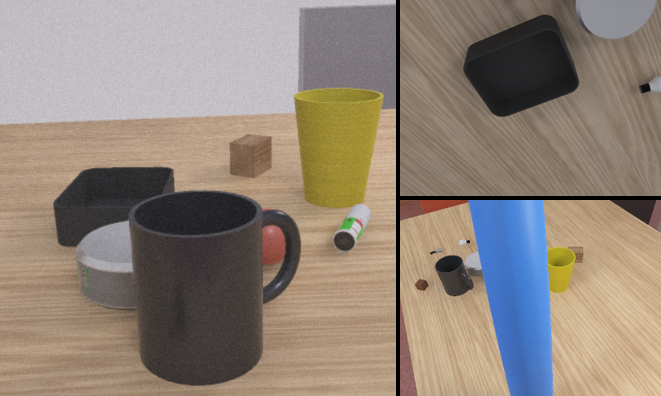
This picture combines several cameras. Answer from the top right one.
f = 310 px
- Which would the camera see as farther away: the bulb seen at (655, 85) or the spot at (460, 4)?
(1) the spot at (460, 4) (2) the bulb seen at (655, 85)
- 2
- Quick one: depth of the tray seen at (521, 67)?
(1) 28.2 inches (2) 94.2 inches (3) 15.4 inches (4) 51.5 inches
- 3
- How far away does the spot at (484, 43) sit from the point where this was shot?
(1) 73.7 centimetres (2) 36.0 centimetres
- 2
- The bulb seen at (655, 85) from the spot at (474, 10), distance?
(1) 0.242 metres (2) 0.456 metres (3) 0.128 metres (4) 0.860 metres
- 1
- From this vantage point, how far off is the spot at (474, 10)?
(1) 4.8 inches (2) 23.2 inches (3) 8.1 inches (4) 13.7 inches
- 4
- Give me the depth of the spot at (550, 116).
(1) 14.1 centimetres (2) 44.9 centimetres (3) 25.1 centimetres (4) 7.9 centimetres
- 2
